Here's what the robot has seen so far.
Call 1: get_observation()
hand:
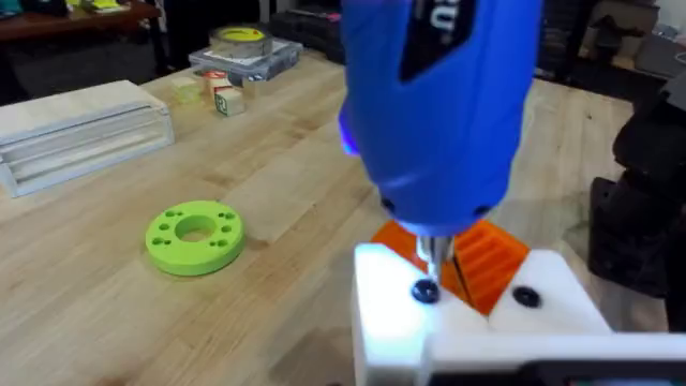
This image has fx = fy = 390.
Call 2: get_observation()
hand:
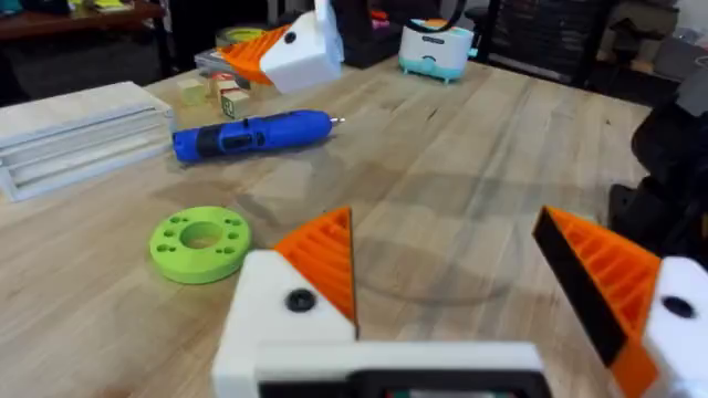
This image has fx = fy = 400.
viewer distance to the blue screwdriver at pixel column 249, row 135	50cm
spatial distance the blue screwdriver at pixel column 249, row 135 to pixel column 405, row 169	20cm
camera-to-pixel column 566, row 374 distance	32cm
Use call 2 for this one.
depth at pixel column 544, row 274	40cm
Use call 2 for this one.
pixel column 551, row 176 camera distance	55cm
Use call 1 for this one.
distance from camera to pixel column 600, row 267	39cm
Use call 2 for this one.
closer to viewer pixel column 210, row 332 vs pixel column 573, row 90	pixel column 210, row 332
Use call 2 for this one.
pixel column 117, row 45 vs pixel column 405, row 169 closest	pixel column 405, row 169
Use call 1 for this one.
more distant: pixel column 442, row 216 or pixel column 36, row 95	pixel column 36, row 95
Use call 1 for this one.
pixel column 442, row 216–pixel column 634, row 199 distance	39cm
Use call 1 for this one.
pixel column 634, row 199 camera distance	40cm
